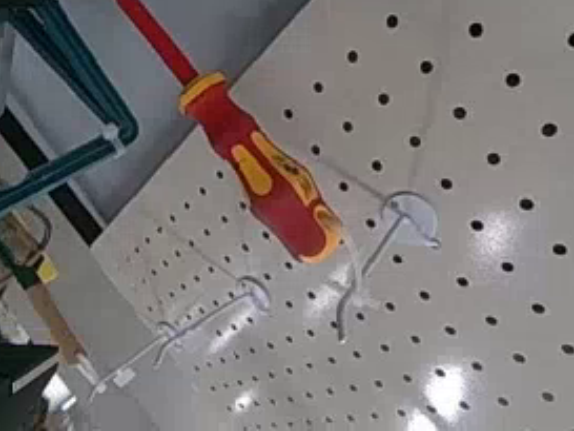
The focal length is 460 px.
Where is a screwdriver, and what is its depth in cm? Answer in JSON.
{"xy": [289, 207], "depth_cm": 20.0}
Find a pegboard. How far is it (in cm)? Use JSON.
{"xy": [488, 76], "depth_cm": 21.6}
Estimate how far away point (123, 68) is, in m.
0.409
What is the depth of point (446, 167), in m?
0.247
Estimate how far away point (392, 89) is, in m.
0.246
